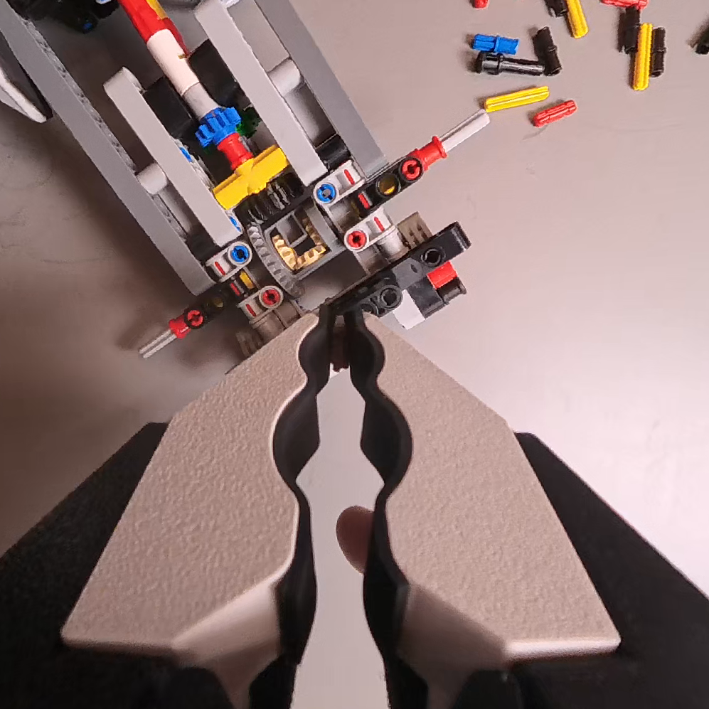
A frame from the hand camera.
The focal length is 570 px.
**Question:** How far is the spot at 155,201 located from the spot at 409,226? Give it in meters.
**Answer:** 0.078 meters

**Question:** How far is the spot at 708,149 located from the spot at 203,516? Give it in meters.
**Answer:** 0.232 meters

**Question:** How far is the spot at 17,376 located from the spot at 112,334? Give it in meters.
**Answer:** 0.036 meters

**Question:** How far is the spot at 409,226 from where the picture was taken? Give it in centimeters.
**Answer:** 17.8 centimeters

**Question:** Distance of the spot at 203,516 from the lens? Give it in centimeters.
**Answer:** 7.8 centimeters

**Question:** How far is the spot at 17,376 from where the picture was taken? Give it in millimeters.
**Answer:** 202 millimeters

